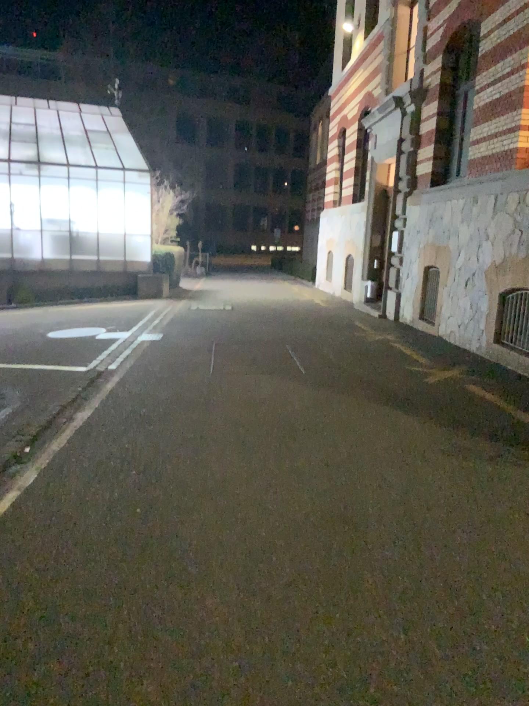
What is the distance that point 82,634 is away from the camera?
227 cm

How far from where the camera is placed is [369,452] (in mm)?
4328

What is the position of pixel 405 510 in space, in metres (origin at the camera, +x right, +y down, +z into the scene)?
(0.82, 0.95, 3.40)

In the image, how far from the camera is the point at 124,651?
219 cm

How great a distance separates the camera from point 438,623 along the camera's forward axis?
93.5 inches

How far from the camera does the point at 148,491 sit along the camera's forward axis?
143 inches

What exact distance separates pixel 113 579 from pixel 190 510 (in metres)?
0.77

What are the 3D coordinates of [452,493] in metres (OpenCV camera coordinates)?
(1.16, 0.92, 3.64)

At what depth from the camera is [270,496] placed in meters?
3.57

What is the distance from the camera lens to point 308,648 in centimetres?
221

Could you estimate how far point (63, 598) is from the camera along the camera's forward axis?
250cm

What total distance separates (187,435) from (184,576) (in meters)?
2.00

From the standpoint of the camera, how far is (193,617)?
2385 millimetres

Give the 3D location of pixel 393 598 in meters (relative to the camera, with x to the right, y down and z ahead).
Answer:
(0.56, 1.09, 2.54)

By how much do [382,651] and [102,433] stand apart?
305 centimetres

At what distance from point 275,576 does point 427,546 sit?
2.73ft
